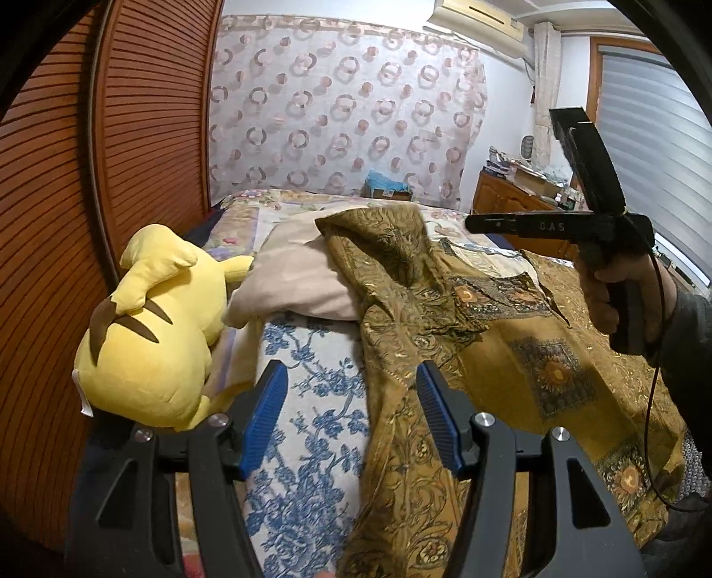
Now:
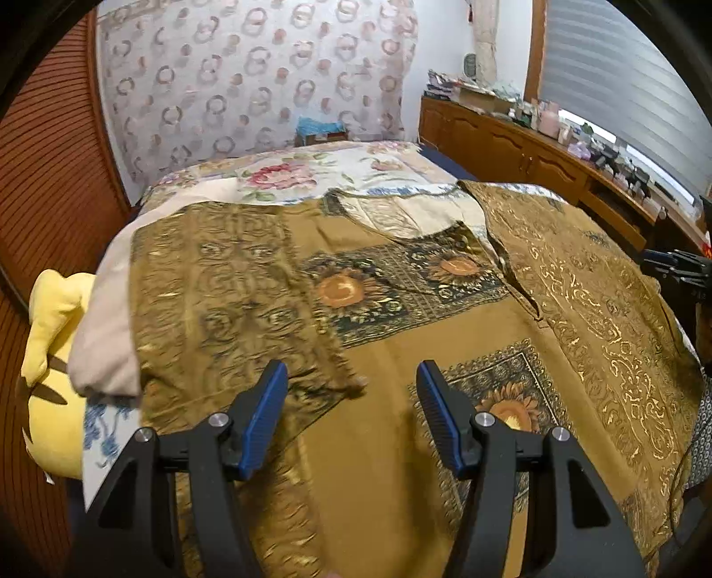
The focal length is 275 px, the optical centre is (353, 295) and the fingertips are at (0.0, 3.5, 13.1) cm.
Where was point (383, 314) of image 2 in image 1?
[489, 310]
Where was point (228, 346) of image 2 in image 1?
[407, 304]
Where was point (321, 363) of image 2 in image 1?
[461, 322]
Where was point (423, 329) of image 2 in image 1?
[510, 321]
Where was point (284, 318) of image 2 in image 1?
[433, 295]
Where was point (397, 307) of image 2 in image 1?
[495, 308]
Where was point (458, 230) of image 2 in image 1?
[524, 277]
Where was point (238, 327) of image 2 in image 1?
[407, 298]
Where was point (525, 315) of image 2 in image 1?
[562, 325]
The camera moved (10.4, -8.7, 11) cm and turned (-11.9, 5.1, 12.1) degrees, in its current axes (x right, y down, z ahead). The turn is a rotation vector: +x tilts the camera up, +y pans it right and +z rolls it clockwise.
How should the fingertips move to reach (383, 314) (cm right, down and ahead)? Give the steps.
Same point in image 1: (489, 310)
Lens distortion: small
Corrected for the turn = (489, 310) rotated by (11.9, -5.1, -12.1) degrees = (456, 227)
Shift in y = 227 - 314 = -87 px
Pixels from centre = 227 - 295 = -68 px
Depth = (focal length * move down - pixels from centre * move ahead) / shift = (275 * (-8.7) - (-68) * 11) / (-87) = (-2392.5 - (-748)) / (-87) = -1644.5 / (-87) = 18.9 cm
Right of the camera = (x - centre x) * depth / focal length = (383 - 353) * 18.9 / 275 = 2.1 cm
Down from the camera = (y - centre y) * depth / focal length = (314 - 295) * 18.9 / 275 = 1.3 cm
From the fingertips = (right, down, depth) - fingertips = (2.1, 1.3, 18.9) - (0.0, 3.5, 13.1) = (2.1, -2.2, 5.8) cm
Would the fingertips close on that exact spot? no
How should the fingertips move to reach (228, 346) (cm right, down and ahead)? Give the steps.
Same point in image 1: (407, 304)
Lens distortion: too large to triangulate
Depth by eye ~ 15.1 cm
Right of the camera ~ -7.5 cm
Down from the camera ~ 3.1 cm
From the fingertips = (right, down, depth) - fingertips = (-7.5, 3.1, 15.1) - (0.0, 3.5, 13.1) = (-7.5, -0.4, 2.0) cm
Would the fingertips close on that exact spot? no
